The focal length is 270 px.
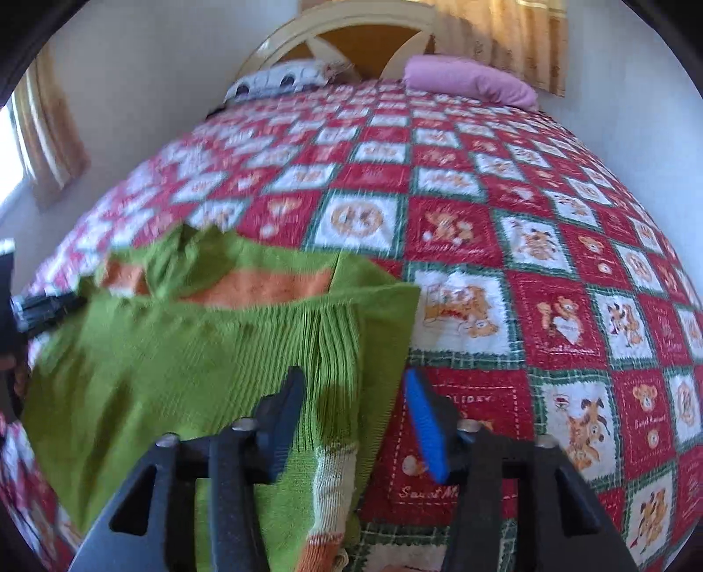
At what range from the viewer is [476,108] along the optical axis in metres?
0.614

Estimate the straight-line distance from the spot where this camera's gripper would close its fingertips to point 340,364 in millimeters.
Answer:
15

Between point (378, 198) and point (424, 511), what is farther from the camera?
point (378, 198)

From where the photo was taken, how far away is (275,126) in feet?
1.777

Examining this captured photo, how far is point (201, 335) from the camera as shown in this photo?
0.559 feet

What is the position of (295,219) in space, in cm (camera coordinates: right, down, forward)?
(-6.1, -8.7, 26.5)

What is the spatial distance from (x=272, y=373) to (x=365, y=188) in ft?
0.760

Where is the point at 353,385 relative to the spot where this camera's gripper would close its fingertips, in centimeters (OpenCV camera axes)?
(-0.2, 0.4, 0.4)

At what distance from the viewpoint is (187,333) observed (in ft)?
0.567

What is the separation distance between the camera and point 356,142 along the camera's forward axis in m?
0.399

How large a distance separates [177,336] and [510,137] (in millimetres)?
669

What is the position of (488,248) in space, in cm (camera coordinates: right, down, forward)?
(12.3, -5.2, 22.4)

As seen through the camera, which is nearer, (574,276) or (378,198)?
(574,276)

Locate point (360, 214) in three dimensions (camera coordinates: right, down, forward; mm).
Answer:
(6, -90, 262)

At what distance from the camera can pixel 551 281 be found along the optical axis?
19.6cm

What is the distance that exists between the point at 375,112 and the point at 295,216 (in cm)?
47.4

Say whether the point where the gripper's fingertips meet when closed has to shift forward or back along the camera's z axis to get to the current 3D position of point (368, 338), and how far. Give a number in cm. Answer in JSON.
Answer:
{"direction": "forward", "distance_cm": 2.6}

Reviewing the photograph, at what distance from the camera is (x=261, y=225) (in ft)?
0.876

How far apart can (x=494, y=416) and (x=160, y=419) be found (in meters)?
0.204

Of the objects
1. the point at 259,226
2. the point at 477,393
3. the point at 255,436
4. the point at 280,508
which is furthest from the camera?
the point at 259,226

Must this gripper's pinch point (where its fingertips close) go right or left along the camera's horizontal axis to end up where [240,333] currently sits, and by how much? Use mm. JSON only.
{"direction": "left", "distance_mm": 77}

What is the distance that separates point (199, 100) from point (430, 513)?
7.252 feet

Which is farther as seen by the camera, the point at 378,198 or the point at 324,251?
the point at 378,198

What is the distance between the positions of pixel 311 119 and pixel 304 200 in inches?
16.99

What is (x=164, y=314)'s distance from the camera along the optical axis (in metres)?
0.188

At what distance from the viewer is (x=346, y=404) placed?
12.8 centimetres

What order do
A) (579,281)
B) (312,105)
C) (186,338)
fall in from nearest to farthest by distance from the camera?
1. (186,338)
2. (579,281)
3. (312,105)
